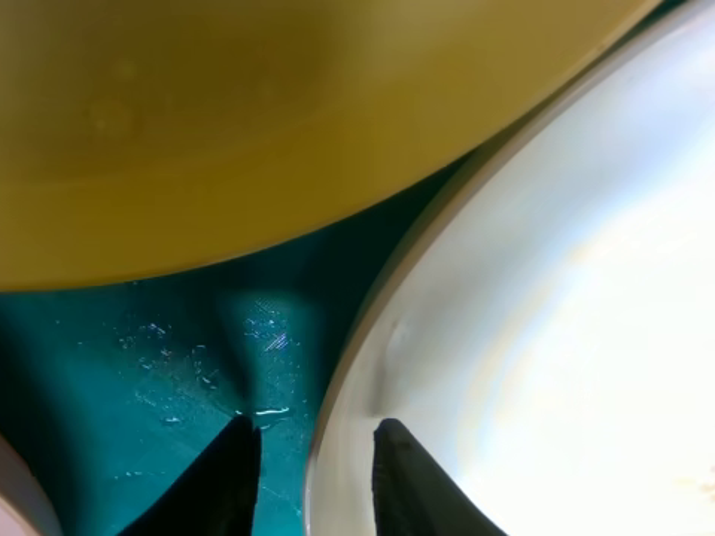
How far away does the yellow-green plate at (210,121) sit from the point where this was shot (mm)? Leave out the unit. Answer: 71
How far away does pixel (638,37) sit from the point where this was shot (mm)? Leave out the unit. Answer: 77
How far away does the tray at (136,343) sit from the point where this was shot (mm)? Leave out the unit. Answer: 87
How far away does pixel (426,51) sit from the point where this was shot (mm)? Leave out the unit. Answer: 71
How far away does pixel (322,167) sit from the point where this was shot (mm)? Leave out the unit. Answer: 74
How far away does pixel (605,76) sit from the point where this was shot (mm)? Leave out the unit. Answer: 80
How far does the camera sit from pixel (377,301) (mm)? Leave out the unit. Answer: 92
